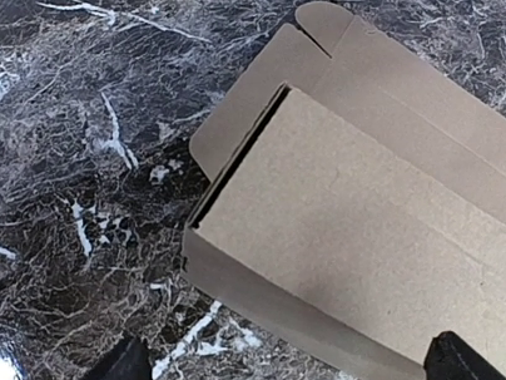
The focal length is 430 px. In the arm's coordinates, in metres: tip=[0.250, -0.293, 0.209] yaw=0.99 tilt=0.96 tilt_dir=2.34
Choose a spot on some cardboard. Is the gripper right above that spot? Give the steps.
Cardboard: pixel (318, 236)
Going straight down, the gripper lands at: (206, 354)
Gap right in the image ≈ 0.013 m
Gap up in the image ≈ 0.036 m
Image right, in the arm's axes = (cos(yaw), sin(yaw)) = (cos(0.99), sin(0.99)) = (0.549, 0.836)
Image up, in the arm's axes = (-sin(yaw), cos(yaw)) = (-0.836, 0.549)
Move = gap right × image right + gap up × image up = 0.013 × (0.549, 0.836) + 0.036 × (-0.836, 0.549) = (-0.023, 0.031) m
New position = tip + move = (0.250, -0.293) + (-0.023, 0.031) = (0.227, -0.262) m
Length of the move = √((-0.023)² + 0.031²) = 0.039 m
Lined up (within 0.02 m)? 0.039 ≥ 0.02, so no
